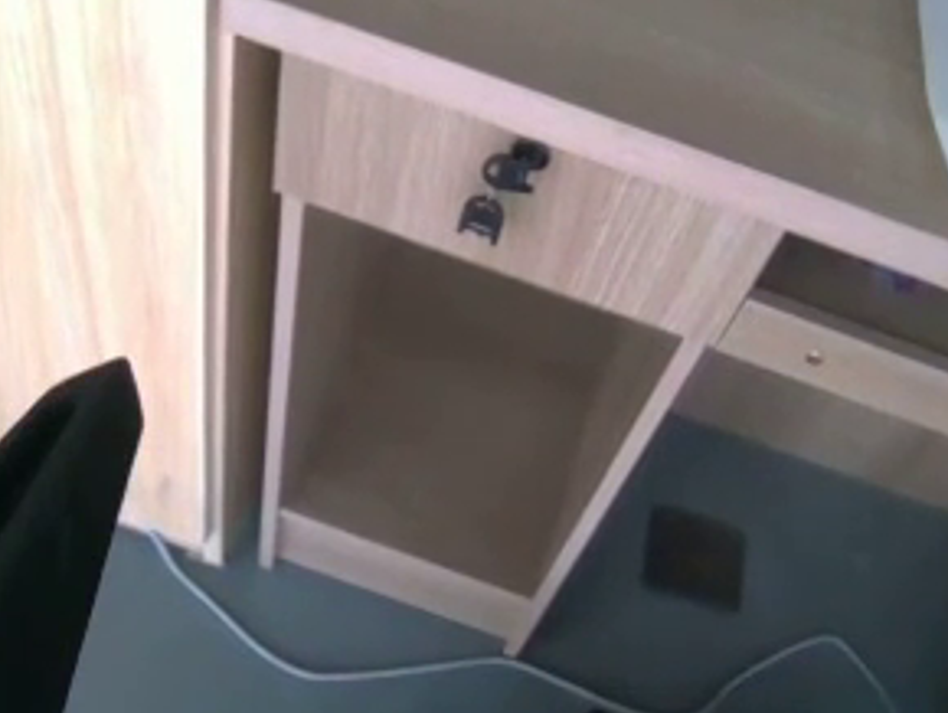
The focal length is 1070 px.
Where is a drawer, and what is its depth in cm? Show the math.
Pixel: (616, 240)
Opposite edges: (278, 120), (748, 290)
Apparent size = sqrt((748 - 278)^2 + (290 - 120)^2) = 500 px
Actual size ≈ 27.2 cm
Distance from the camera = focal length * actual size / apparent size = 1070 * 27.2 / 500 = 58.2 cm
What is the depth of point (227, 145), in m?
0.60
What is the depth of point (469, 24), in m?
0.53
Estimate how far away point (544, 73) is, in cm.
51.9
